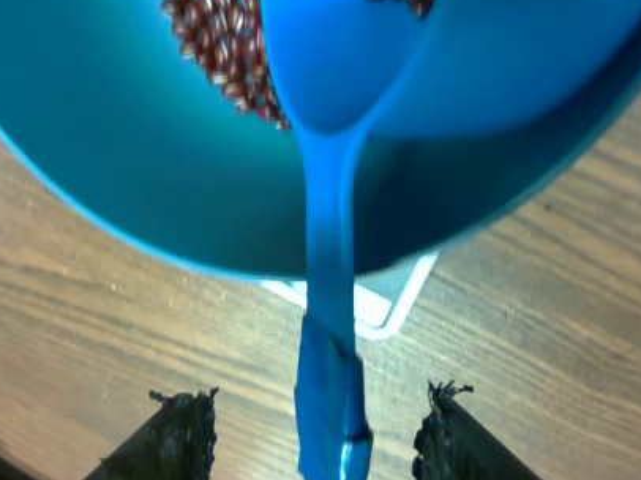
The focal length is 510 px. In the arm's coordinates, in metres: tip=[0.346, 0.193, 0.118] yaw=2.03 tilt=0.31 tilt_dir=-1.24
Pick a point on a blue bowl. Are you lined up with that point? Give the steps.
Blue bowl: pixel (176, 171)
Where the gripper would land: (323, 422)
Error right in the picture: about -0.063 m
Error up in the picture: about 0.029 m
Picture right, in the arm's axes = (cos(yaw), sin(yaw)) = (cos(2.03), sin(2.03)) = (-0.443, 0.896)
Picture up, in the arm's axes = (-sin(yaw), cos(yaw)) = (-0.896, -0.443)
Move = error right * picture right + error up * picture up = -0.063 * (-0.443, 0.896) + 0.029 * (-0.896, -0.443) = (0.002, -0.069) m
New position = tip + move = (0.346, 0.193) + (0.002, -0.069) = (0.348, 0.124) m
Distance to move = sqrt(0.002^2 + (-0.069)^2) = 0.069 m
Lined up (within 0.02 m)? 0.069 >= 0.02, so no
